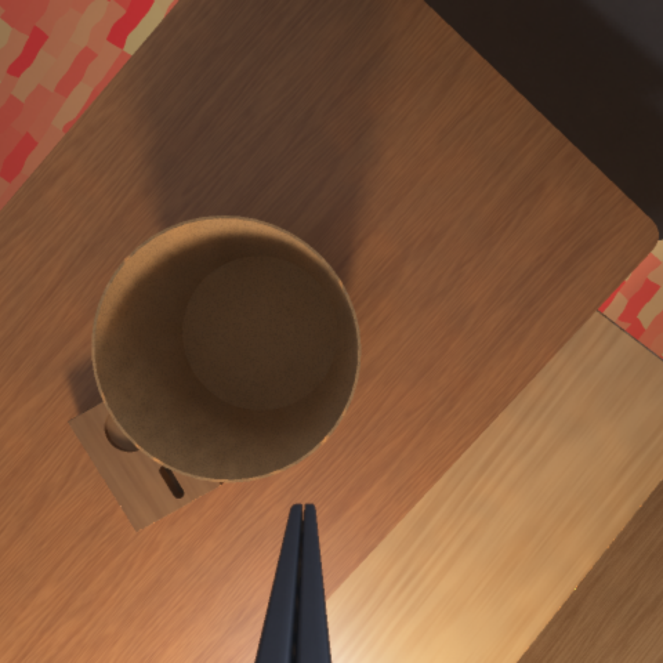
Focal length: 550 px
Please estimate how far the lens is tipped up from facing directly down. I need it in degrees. 5 deg
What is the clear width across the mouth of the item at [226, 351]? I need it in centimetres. 15.0 centimetres
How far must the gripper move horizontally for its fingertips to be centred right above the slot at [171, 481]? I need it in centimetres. 15.8 centimetres
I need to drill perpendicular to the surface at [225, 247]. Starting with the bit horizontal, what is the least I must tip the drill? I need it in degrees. 9 deg
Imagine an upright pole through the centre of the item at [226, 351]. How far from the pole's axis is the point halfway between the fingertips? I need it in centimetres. 6.2 centimetres
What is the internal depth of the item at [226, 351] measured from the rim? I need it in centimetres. 11.9 centimetres
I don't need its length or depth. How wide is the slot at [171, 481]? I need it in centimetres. 0.9 centimetres
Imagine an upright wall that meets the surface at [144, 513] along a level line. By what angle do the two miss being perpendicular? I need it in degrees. 0 deg
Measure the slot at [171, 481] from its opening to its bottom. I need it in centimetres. 1.1 centimetres
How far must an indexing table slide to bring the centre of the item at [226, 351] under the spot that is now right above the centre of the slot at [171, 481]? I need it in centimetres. 13.3 centimetres
